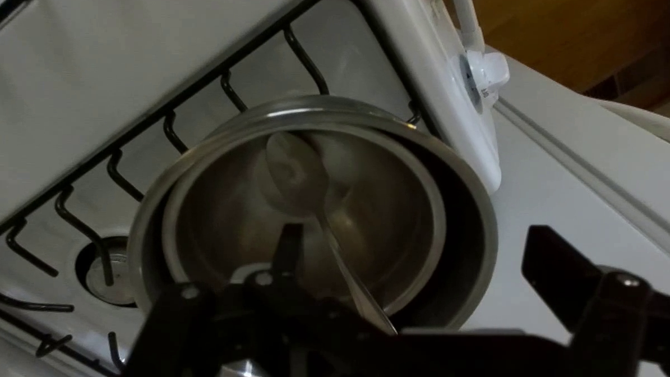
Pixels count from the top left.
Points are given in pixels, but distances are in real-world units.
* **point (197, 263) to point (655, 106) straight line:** 1777 mm
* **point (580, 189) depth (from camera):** 460 mm
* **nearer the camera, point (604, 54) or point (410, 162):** point (410, 162)
